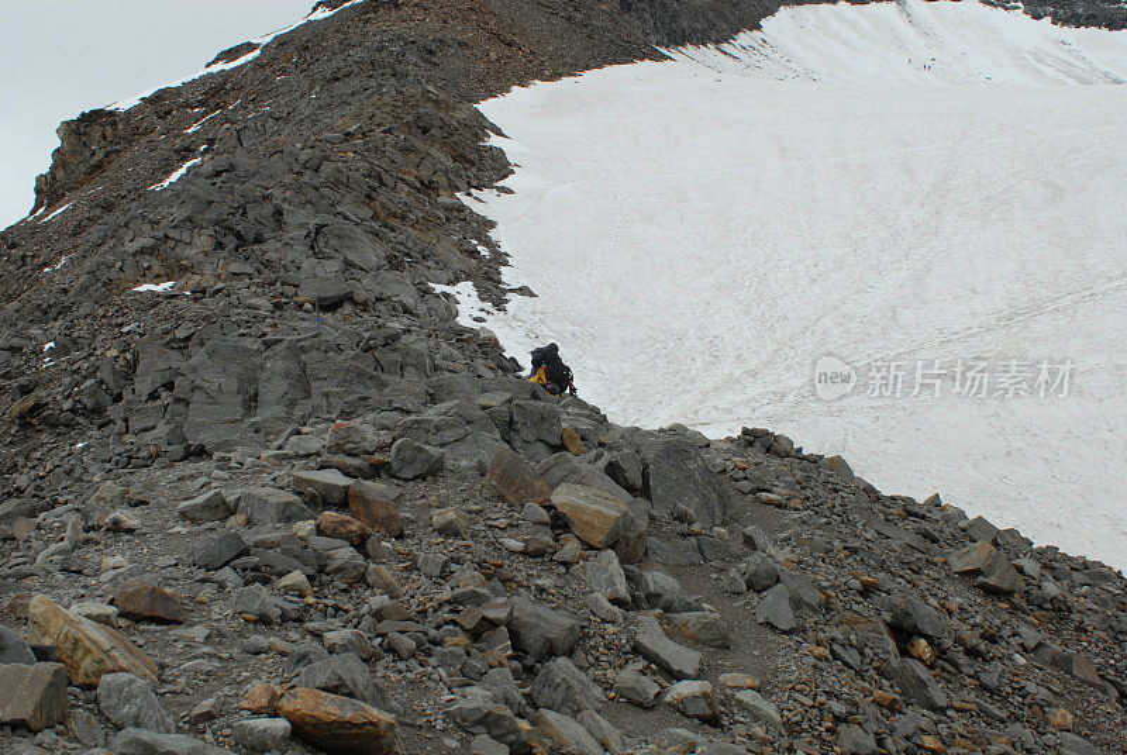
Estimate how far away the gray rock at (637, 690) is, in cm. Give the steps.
Opposite edges: (616, 676), (656, 700)
Physical size ≈ 34.1 cm
Size in the image = √((656 - 616)² + (700 - 676)²) = 47 px
Focal length ≈ 770 px
Distance = focal length × physical size / size in the image = 770 × 34.1 / 47 = 558.7 cm
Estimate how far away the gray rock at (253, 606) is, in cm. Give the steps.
Opposite edges: (232, 611), (281, 611)
Physical size ≈ 33.3 cm
Size in the image = 281 - 232 = 49 px
Distance = focal length × physical size / size in the image = 770 × 33.3 / 49 = 523.3 cm
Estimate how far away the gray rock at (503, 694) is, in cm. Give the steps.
Opposite edges: (489, 670), (524, 712)
Physical size ≈ 36.2 cm
Size in the image = √((524 - 489)² + (712 - 670)²) = 55 px
Distance = focal length × physical size / size in the image = 770 × 36.2 / 55 = 506.8 cm
